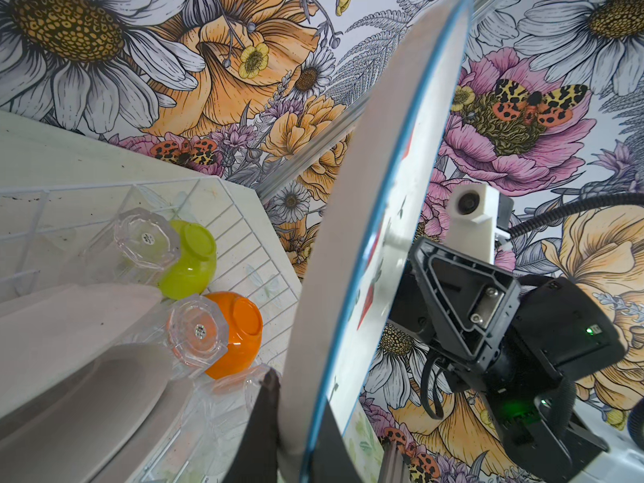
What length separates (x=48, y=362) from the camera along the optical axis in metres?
0.098

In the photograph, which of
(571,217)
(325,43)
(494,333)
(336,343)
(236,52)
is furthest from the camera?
(571,217)

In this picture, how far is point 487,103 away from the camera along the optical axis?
0.661 metres

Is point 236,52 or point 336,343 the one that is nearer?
point 336,343

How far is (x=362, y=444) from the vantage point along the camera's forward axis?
0.591 meters

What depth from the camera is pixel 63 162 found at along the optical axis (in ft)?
1.058

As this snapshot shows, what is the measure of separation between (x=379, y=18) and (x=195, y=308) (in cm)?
60.8

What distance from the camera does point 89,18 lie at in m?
0.285

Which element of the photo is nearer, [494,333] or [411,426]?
[494,333]

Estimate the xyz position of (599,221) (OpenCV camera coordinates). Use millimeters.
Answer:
(539, -38, 599)

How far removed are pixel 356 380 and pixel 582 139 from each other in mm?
713

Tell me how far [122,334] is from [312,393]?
0.378ft

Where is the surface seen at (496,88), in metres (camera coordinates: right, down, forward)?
(0.391, -0.325, 0.655)

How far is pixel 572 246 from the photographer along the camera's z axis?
612 mm

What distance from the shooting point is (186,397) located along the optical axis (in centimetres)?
15.2

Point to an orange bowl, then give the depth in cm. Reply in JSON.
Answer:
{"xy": [238, 334], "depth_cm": 33.5}

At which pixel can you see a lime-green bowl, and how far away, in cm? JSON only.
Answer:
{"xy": [191, 259], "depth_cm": 33.1}

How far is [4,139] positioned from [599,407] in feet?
3.415

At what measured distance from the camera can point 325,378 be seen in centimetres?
6.4
